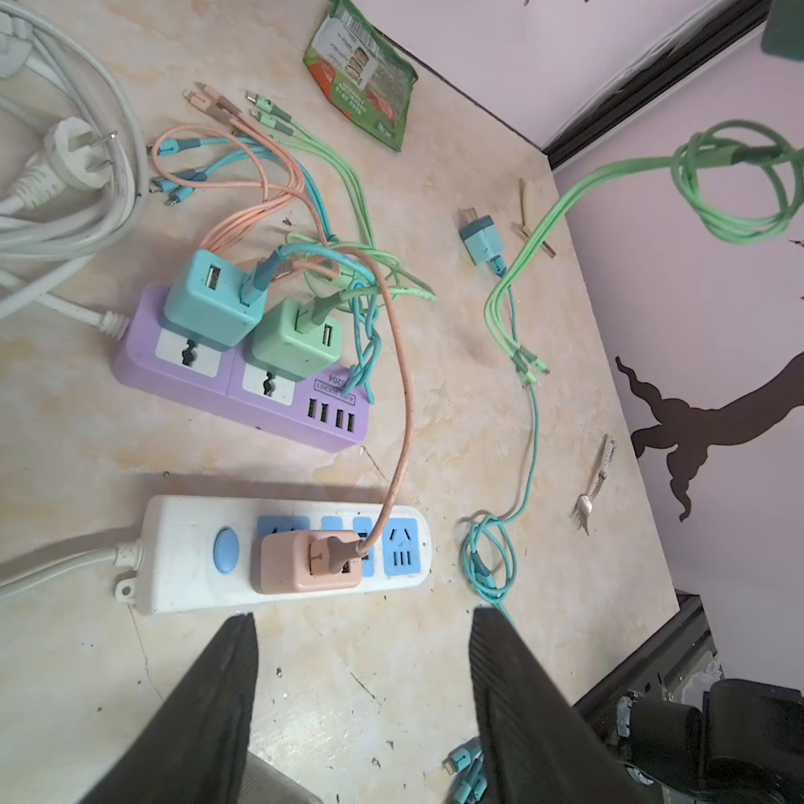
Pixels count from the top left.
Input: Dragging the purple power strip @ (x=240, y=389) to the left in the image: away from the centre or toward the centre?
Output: away from the centre
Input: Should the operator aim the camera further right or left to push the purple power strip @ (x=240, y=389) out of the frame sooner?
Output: right
